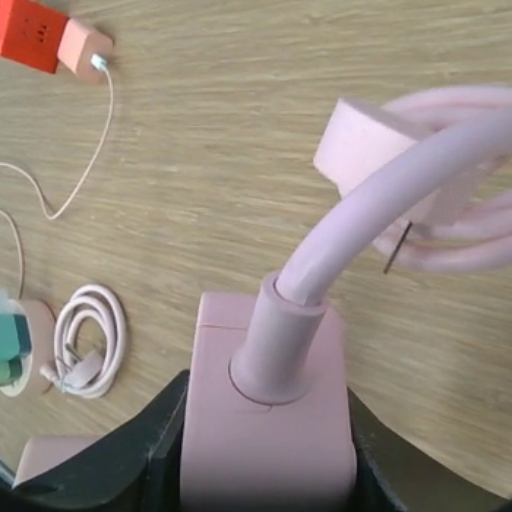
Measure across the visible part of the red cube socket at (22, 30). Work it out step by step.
Physical span ≈ 5.7 cm
Endpoints: (12, 58), (33, 1)
Span in pixels = √((33 - 12)² + (58 - 1)²) = 61 px
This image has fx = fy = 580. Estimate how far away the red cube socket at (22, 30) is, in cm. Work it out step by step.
Depth = focal length · physical span / span in pixels = 580 · 5.7 / 61 = 54.2 cm
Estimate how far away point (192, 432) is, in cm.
9.5
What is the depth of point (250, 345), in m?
0.10
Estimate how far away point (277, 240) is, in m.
0.38
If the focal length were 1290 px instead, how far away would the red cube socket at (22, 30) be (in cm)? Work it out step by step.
Depth = focal length · physical span / span in pixels = 1290 · 5.7 / 61 = 120.5 cm
